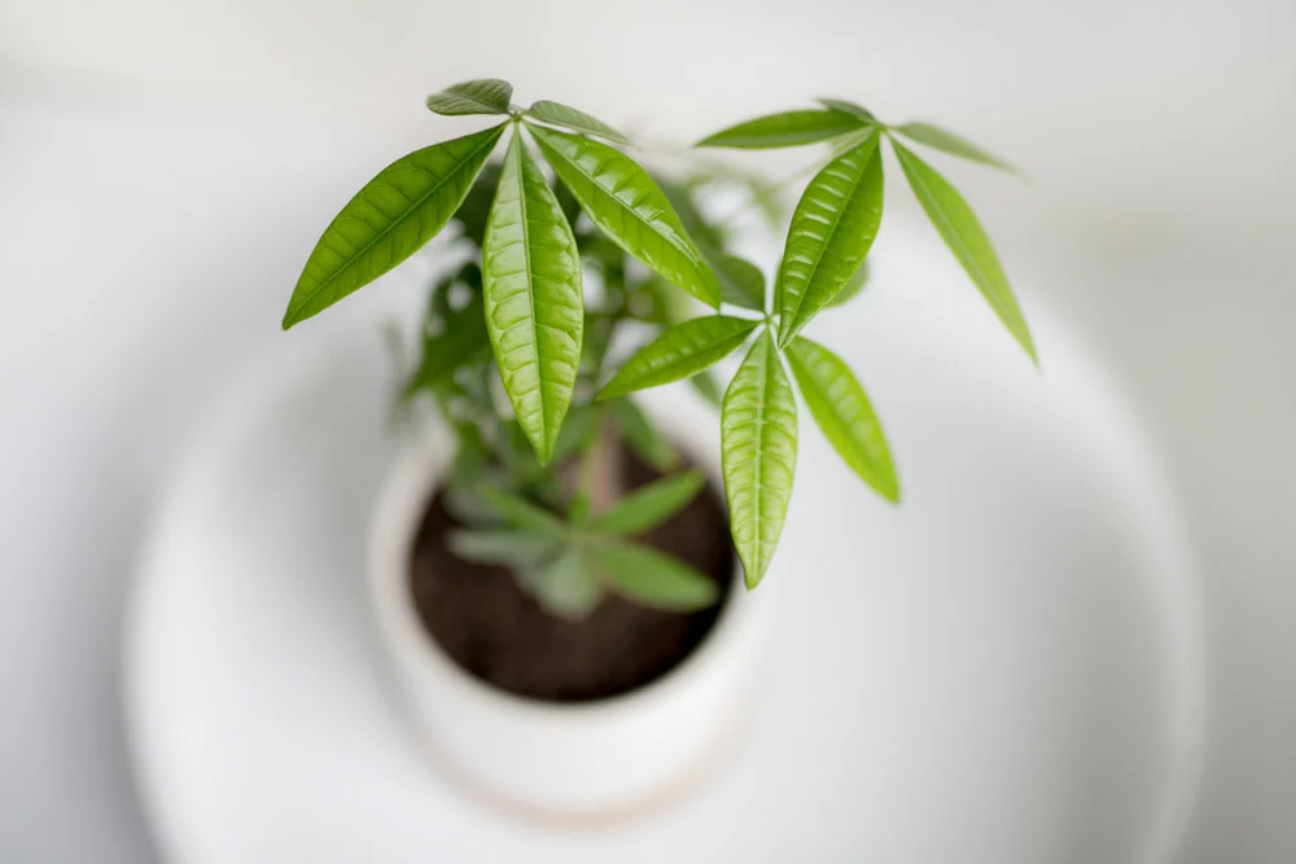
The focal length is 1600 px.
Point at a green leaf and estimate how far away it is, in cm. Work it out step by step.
Position in the image: (532, 298)
Endpoints: (519, 135), (544, 461)
Size in pixels = sqrt((544 - 519)^2 + (461 - 135)^2) = 327 px
Physical size: about 8.2 cm
Distance = focal length * physical size / size in pixels = 1600 * 8.2 / 327 = 40.1 cm
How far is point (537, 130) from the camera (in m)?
0.411
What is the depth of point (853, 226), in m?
0.415
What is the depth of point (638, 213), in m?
0.407
